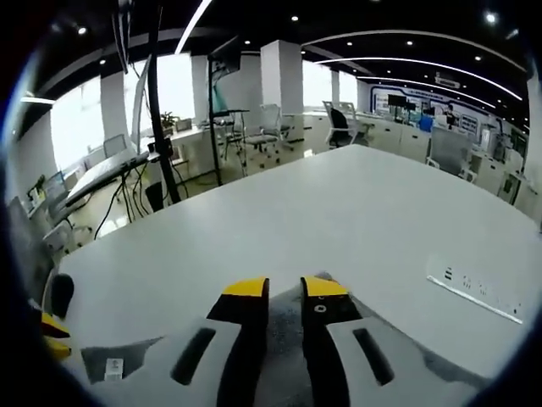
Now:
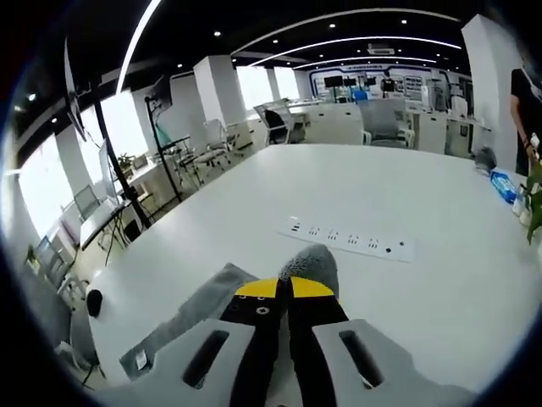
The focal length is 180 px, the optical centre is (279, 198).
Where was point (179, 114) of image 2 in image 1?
[236, 90]
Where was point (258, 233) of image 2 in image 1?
[402, 275]
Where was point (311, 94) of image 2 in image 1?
[368, 108]
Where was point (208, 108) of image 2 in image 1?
[268, 92]
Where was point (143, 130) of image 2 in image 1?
[195, 96]
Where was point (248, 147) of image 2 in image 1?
[299, 143]
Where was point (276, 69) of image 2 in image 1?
[341, 73]
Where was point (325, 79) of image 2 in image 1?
[389, 96]
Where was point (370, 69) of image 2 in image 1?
[431, 98]
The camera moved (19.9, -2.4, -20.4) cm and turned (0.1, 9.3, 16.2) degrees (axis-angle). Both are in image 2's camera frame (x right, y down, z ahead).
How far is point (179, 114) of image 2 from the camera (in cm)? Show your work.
In image 1: (236, 90)
Lens distortion: too large to triangulate
Depth by eye ≈ 374.4 cm
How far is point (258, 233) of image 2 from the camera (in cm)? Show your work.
In image 1: (402, 275)
Lens distortion: too large to triangulate
Depth by eye ≈ 40.5 cm
